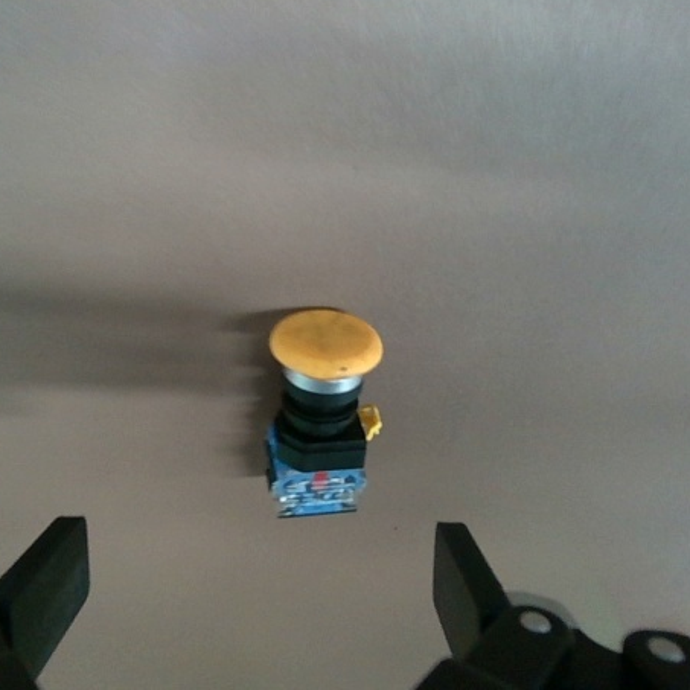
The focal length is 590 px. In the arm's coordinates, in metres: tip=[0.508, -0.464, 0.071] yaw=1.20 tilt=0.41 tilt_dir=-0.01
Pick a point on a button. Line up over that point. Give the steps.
Button: at (320, 416)
Going straight down, the gripper lands at: (241, 398)
Error right in the image ≈ 0.027 m
Error up in the image ≈ 0.008 m (measured parallel to the ground, though from here the point appears below the landing spot)
Image right, in the arm's axes = (cos(yaw), sin(yaw)) = (cos(1.20), sin(1.20)) = (0.362, 0.932)
Image up, in the arm's axes = (-sin(yaw), cos(yaw)) = (-0.932, 0.362)
Move = error right × image right + error up × image up = 0.027 × (0.362, 0.932) + 0.008 × (-0.932, 0.362) = (0.002, 0.028) m
Target = tip + move = (0.508, -0.464) + (0.002, 0.028) = (0.510, -0.436) m
Length of the move = √(0.002² + 0.028²) = 0.028 m
Lined up before moving (within 0.02 m)? 0.028 ≥ 0.02, so no
